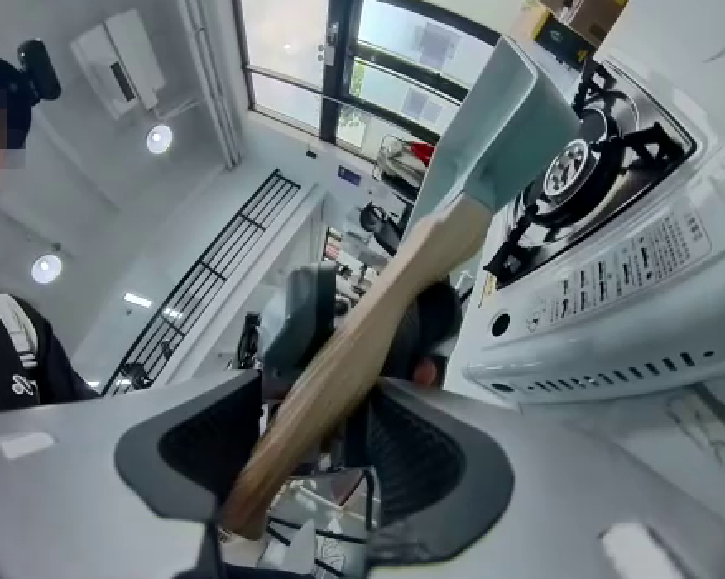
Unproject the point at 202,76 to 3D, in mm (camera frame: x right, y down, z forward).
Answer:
(-2494, -3461, 2647)

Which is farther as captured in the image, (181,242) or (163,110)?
(181,242)

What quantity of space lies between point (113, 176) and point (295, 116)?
3923 millimetres

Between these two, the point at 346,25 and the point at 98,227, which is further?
the point at 98,227

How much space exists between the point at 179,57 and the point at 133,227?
3.81 meters

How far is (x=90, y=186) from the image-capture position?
2772 millimetres

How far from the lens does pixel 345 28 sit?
2.16m

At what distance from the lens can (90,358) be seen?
4269mm

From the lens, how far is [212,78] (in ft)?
9.26

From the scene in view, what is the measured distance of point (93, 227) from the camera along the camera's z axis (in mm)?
3282

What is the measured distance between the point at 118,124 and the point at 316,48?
3.85 m

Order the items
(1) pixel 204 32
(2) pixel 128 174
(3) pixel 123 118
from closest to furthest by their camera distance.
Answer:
(1) pixel 204 32
(3) pixel 123 118
(2) pixel 128 174

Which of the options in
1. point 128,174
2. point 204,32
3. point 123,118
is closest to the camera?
point 204,32

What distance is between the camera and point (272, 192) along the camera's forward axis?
494.9 cm

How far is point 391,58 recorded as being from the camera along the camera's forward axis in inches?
95.37

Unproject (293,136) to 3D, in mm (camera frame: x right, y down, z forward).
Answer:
(-1195, -2820, 3945)

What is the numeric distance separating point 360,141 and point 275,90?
188.3cm

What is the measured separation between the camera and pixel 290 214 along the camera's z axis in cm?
477.2

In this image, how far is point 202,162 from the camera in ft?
15.23

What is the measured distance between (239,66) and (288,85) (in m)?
1.03

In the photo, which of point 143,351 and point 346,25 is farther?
point 143,351

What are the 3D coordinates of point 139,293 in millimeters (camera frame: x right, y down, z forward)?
(-5803, 300, 5045)

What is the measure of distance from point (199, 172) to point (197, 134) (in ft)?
3.16
